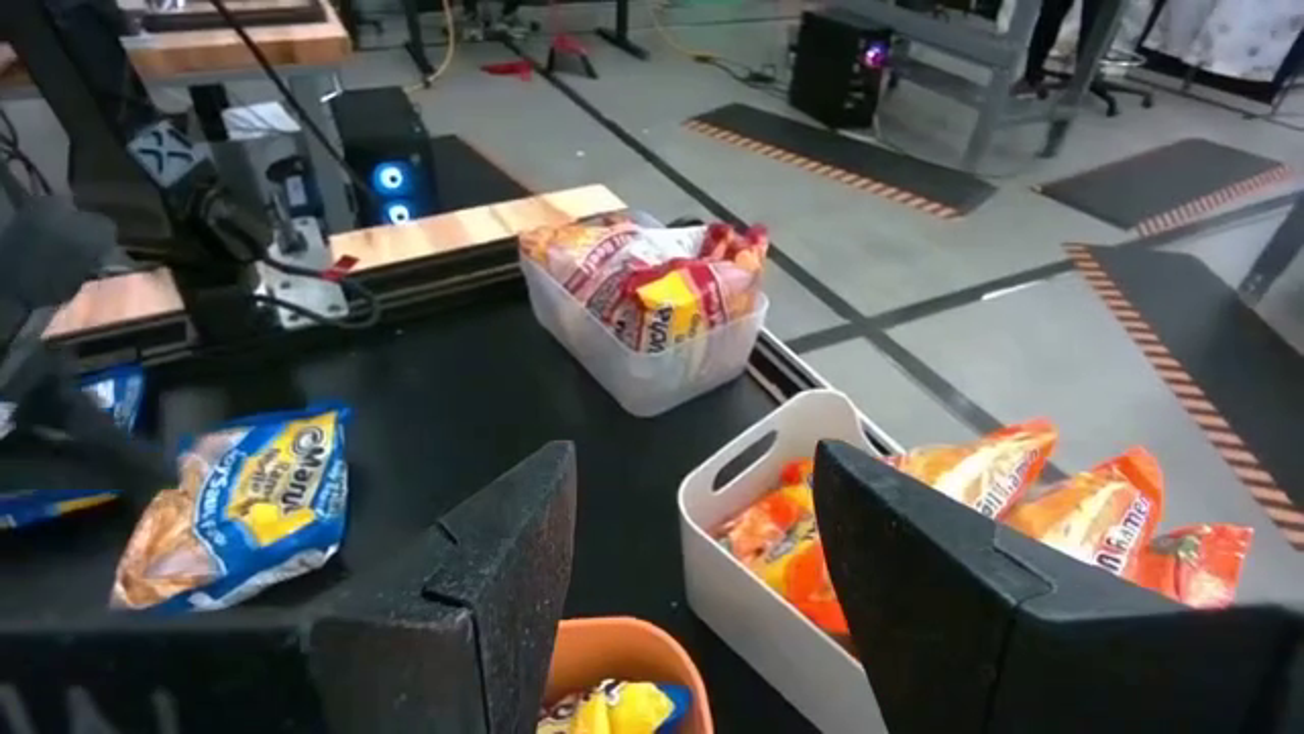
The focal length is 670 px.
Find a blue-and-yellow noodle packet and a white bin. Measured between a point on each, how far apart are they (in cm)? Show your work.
Blue-and-yellow noodle packet: at (237, 531), depth ≈ 34.4 cm
White bin: at (811, 671), depth ≈ 29.6 cm
Difference across the image ≈ 29.2 cm
Depth difference = 34.4 - 29.6 = 4.8 cm
Distance = sqrt(difference across the image^2 + depth difference^2) = sqrt(29.2^2 + 4.8^2) = 29.6 cm
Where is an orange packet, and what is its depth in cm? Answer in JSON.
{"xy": [1093, 518], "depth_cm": 26.4}
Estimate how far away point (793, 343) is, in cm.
192.8
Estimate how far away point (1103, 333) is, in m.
2.02
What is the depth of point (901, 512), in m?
0.08
